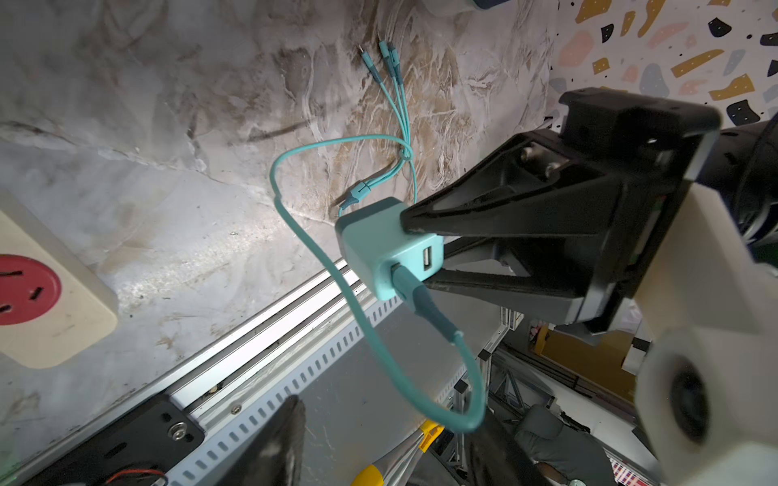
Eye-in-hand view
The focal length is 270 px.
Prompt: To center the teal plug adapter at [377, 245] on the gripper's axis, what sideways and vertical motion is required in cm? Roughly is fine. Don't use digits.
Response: Zero centimetres to the left and three centimetres up

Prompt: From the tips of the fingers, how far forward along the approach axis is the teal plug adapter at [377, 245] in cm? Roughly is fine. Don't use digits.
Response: Five centimetres

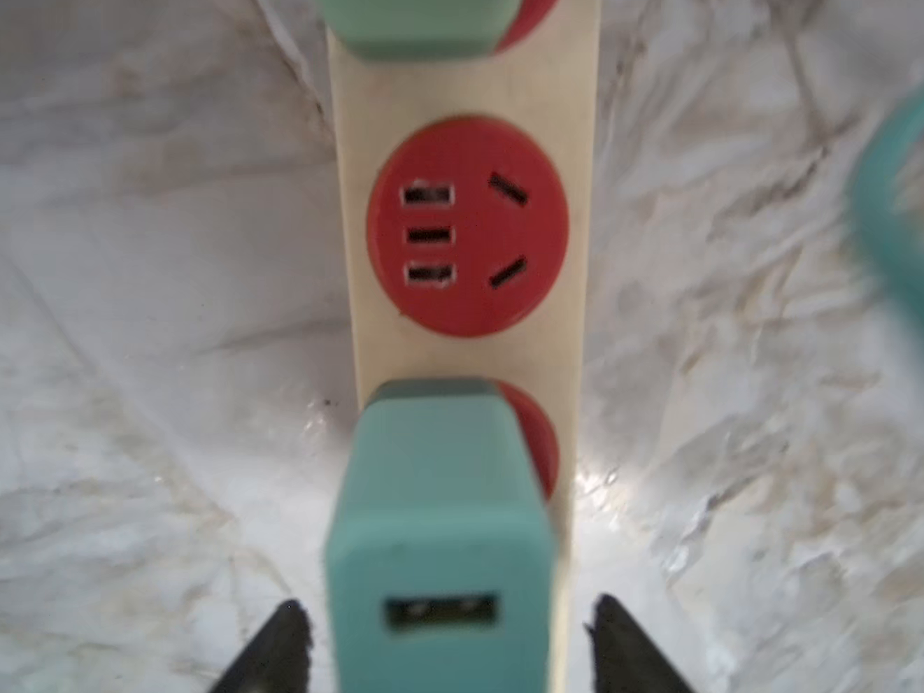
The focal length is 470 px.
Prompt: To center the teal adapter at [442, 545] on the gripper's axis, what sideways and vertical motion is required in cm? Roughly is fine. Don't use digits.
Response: Zero centimetres to the left and five centimetres up

